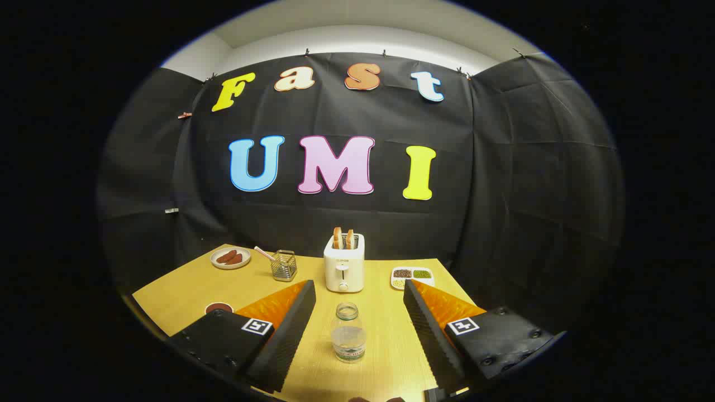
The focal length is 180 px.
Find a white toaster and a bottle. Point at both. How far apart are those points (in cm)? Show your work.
White toaster: at (343, 260), depth ≈ 49.5 cm
Bottle: at (348, 336), depth ≈ 19.7 cm
Difference in the image plane ≈ 5.2 cm
Depth difference = 49.5 − 19.7 = 29.8 cm
Straight-line distance = √(difference in the image plane² + depth difference²) = √(5.2² + 29.8²) = 30.3 cm
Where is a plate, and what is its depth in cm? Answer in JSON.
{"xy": [242, 250], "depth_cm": 71.6}
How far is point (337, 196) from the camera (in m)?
0.83
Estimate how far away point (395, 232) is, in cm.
87.5
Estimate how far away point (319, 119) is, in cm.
78.3
